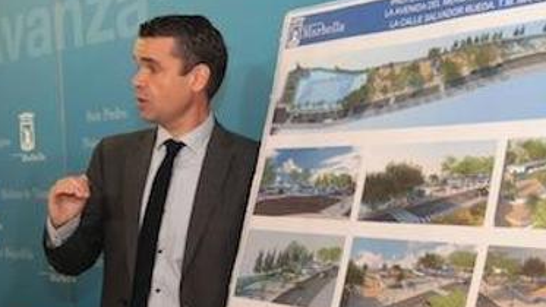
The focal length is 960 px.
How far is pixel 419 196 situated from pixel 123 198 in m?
0.84

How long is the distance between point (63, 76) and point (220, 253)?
5.23ft

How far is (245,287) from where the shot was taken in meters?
2.16

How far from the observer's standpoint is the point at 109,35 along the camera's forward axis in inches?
134

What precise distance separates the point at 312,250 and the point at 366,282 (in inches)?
6.8

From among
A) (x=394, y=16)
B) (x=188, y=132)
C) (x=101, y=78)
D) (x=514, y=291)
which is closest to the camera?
(x=514, y=291)

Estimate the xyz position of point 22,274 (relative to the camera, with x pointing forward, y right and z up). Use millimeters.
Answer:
(3926, -1037, -500)

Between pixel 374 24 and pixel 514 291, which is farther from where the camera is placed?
pixel 374 24

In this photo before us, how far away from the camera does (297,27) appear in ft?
7.43

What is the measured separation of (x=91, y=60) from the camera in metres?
3.49

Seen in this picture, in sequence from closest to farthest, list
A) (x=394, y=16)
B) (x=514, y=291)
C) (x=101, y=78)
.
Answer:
(x=514, y=291) → (x=394, y=16) → (x=101, y=78)

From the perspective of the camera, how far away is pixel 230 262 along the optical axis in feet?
7.49

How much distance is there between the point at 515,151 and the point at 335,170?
434 mm

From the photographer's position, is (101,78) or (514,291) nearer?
(514,291)

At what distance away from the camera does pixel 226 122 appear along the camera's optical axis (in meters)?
2.93

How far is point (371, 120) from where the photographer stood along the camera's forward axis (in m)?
2.03

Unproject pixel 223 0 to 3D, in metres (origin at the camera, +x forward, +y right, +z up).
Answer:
(2.96, -0.15, 0.47)

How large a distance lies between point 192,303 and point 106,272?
293 mm

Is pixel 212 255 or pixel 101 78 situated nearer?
pixel 212 255

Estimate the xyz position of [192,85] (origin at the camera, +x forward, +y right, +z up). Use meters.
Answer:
(2.37, -0.20, 0.17)

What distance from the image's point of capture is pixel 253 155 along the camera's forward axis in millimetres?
2366

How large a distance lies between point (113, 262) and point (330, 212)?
0.64 m

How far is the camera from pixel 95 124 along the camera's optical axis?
11.5 ft
